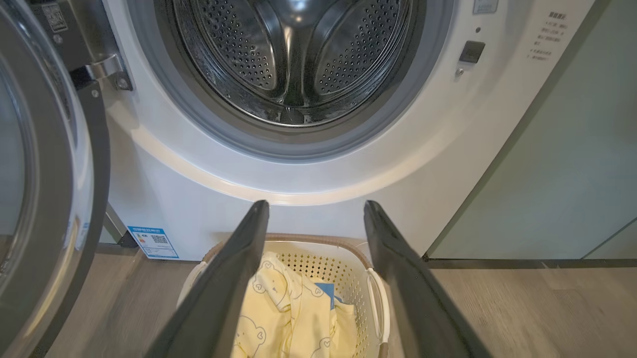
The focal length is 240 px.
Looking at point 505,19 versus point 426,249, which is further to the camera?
point 426,249

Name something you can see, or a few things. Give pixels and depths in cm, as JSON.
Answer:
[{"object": "cream basket", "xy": [348, 258], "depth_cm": 46.4}, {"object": "pale yellow bear-print clothes", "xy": [283, 318], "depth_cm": 39.2}]

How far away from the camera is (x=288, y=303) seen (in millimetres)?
387

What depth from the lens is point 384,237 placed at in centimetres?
8.2

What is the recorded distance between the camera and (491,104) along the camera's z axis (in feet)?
0.959

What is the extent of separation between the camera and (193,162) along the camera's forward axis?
14.43 inches

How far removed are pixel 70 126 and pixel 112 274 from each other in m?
0.526

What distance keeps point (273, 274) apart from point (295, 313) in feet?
0.227

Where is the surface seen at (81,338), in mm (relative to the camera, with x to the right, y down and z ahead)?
(-442, 309, 422)

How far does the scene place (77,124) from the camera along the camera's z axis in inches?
5.92

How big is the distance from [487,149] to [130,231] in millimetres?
624

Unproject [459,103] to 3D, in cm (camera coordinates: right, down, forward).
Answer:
(18.0, -9.0, 31.0)

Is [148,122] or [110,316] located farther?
[110,316]

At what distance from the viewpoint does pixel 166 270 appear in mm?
531

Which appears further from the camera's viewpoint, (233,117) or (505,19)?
(233,117)

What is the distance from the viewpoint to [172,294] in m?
0.497

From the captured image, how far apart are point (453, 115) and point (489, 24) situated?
0.349 feet

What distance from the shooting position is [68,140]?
0.502 ft
